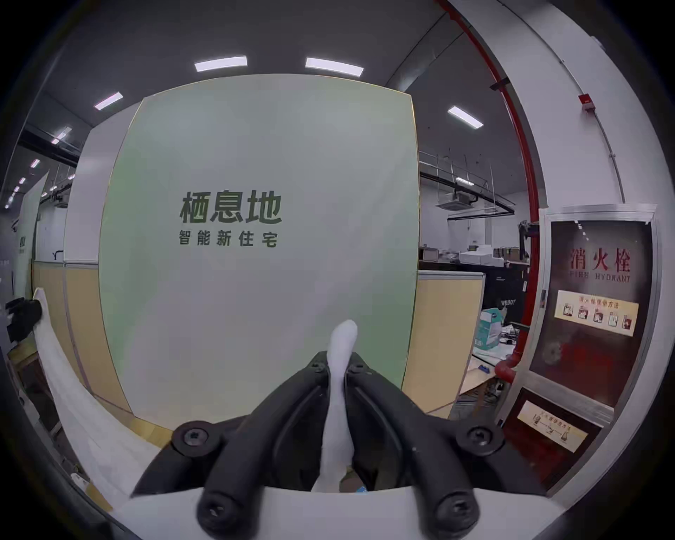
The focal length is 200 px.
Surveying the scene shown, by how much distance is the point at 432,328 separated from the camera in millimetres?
671

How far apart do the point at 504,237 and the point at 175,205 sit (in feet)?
28.800

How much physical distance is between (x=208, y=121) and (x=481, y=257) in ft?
9.881

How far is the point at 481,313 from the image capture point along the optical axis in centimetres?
134.3

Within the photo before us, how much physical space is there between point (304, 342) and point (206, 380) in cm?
35.7

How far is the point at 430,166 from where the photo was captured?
16.266 feet

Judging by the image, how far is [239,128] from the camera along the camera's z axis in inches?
18.31

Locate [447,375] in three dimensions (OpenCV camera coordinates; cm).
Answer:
(48.7, 46.8, 72.6)

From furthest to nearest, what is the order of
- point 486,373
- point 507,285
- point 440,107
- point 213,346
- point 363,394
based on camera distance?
point 440,107, point 507,285, point 486,373, point 213,346, point 363,394

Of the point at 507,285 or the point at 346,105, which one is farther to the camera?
the point at 507,285

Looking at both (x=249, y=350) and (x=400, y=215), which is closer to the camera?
(x=249, y=350)

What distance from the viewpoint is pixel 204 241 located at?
471 mm

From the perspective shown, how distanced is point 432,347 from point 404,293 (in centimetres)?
29.6

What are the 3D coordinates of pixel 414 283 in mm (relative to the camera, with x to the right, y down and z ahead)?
(239, 40, 592)

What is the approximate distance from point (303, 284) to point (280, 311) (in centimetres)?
10.0

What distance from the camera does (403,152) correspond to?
0.562 meters

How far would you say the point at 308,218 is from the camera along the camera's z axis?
1.725 ft

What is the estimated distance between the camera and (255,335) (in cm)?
51.2

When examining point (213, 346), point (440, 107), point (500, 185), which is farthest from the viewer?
point (500, 185)

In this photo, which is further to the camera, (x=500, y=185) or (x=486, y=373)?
(x=500, y=185)

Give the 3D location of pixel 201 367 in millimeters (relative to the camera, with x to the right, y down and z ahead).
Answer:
(-421, 300, 477)

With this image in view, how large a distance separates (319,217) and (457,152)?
6434mm

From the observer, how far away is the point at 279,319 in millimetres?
524
